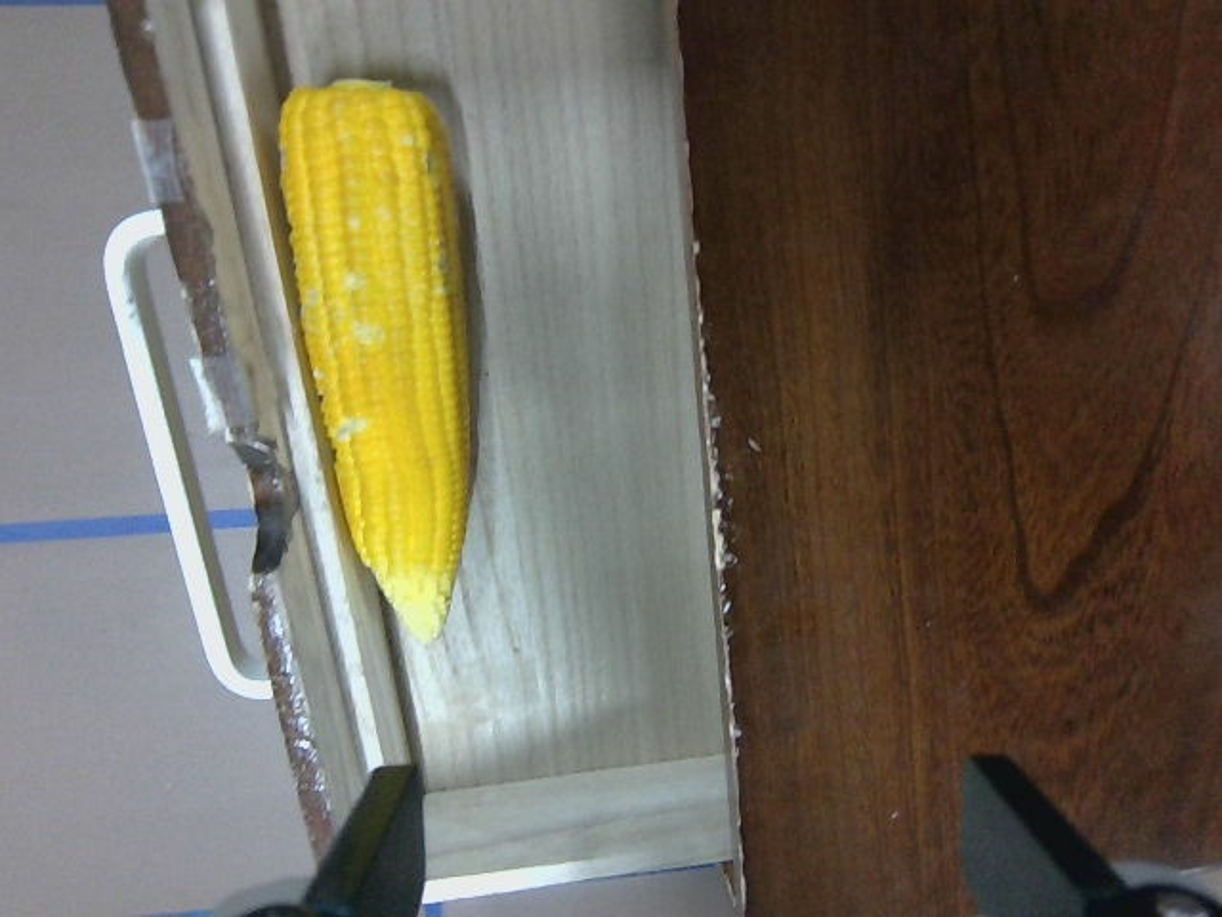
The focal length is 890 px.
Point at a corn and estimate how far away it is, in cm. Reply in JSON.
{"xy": [367, 182], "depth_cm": 24.4}
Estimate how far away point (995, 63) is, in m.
0.234
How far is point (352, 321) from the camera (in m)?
0.254
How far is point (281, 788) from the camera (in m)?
0.508
